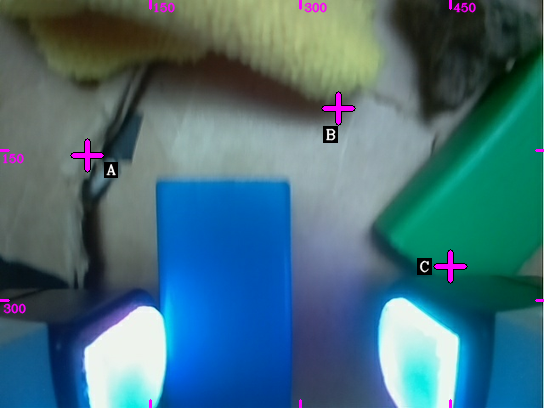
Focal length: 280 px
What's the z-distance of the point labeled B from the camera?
2.9 inches
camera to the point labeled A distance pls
2.6 inches
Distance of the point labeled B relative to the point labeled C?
1.8 inches
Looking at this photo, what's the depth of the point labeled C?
2.4 inches
